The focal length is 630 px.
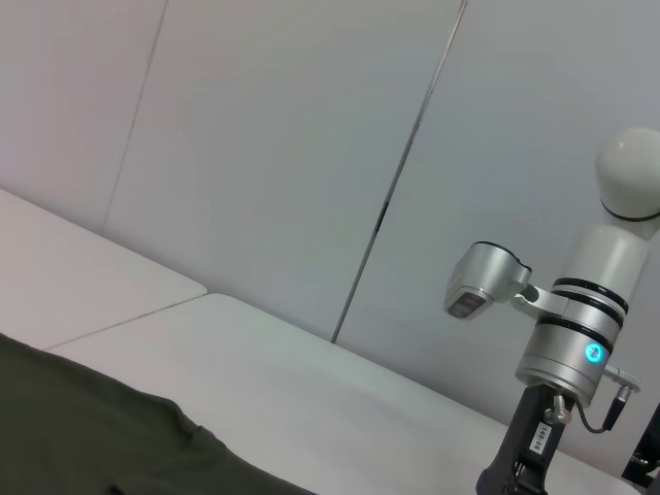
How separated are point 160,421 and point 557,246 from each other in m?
0.50

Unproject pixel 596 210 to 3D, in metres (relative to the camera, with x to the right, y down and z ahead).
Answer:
(0.317, -0.047, 0.734)

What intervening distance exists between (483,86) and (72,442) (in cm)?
58.0

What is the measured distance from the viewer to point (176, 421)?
50.2 centimetres

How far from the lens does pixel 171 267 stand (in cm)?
89.0

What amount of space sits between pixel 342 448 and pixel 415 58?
0.47 metres

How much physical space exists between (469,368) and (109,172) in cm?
56.2

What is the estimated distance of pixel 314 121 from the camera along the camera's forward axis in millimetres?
808

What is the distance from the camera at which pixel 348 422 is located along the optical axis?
2.064ft

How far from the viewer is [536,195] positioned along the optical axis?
0.75m

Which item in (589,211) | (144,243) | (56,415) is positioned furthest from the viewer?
(144,243)

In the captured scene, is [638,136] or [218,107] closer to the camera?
[638,136]

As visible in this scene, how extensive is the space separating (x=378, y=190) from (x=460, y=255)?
130 mm

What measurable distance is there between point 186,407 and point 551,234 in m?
0.47

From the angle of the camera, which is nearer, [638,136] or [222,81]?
[638,136]

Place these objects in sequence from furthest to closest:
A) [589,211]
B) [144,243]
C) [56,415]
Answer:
[144,243] → [589,211] → [56,415]

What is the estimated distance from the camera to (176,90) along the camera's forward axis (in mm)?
854

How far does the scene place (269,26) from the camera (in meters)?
0.81

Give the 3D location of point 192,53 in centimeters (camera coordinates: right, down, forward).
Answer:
(-17.3, -26.4, 84.1)

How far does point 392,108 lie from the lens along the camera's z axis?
780 millimetres

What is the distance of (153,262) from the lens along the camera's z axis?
0.88m

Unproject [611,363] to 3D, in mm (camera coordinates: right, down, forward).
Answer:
(342, 133, 752)

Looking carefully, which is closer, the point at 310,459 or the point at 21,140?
the point at 310,459
